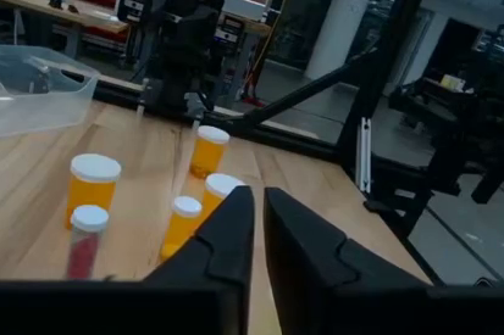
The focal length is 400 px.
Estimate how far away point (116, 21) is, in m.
2.14
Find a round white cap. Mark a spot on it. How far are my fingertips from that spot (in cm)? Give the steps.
Where the fingertips would meet: at (262, 208), depth ≈ 11.0 cm
Round white cap: at (89, 216), depth ≈ 30.2 cm
Ahead = object depth - fingertip depth = 30.2 - 11.0 = 19.2 cm
Right of the fingertips ≈ -11.5 cm
Down from the fingertips ≈ 3.9 cm
Straight-line distance = sqrt(ahead^2 + right^2 + down^2) = sqrt(19.2^2 + (-11.5)^2 + 3.9^2) = 22.7 cm
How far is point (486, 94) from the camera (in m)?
0.77
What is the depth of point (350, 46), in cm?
494.7
